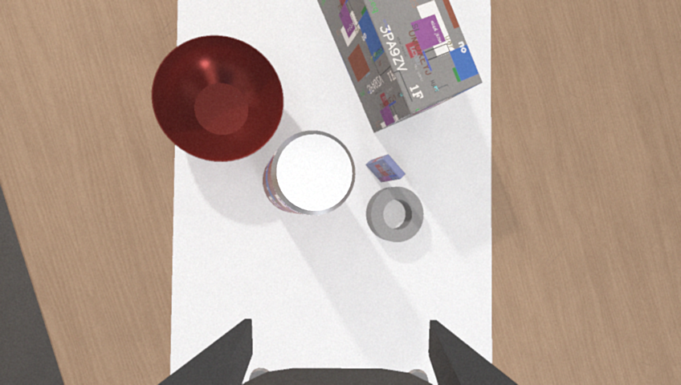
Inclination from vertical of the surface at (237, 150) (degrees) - 40 degrees
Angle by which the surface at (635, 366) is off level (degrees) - 0 degrees
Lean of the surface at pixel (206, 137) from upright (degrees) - 54 degrees
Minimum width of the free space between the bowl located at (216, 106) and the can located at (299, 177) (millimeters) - 12 millimetres
